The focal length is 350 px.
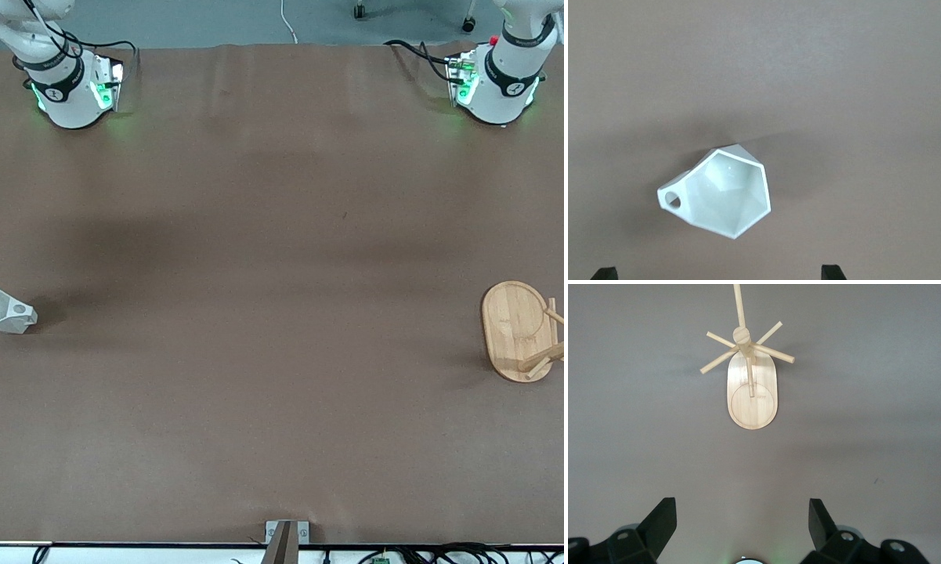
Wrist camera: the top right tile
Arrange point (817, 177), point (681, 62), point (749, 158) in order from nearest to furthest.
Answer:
point (749, 158), point (681, 62), point (817, 177)

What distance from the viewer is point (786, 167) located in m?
0.415

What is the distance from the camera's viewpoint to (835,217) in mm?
427

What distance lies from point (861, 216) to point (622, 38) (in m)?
0.352

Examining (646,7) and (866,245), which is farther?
(866,245)

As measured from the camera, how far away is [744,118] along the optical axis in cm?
40.3

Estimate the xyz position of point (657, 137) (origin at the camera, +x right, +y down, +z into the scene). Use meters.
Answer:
(-0.115, -0.002, 0.403)

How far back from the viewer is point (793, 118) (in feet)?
1.330

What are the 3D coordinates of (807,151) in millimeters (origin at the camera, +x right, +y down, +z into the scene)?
(62, 13, 412)

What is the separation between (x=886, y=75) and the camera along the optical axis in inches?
15.78

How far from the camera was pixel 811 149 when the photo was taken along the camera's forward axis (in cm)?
41.2

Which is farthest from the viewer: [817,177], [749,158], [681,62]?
[817,177]

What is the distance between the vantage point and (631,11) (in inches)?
14.95

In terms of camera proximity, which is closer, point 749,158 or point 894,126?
point 749,158

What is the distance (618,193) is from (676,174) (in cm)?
7.6

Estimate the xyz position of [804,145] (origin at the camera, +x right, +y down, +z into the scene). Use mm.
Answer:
(59, 7, 411)

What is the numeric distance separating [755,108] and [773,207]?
0.402 feet

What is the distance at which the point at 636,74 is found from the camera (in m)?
0.391

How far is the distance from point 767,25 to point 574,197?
12.13 inches

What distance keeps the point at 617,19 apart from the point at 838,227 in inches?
14.07

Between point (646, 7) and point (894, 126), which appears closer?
point (646, 7)

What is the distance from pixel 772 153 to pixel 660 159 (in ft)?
0.439

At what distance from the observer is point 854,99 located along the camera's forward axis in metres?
0.404
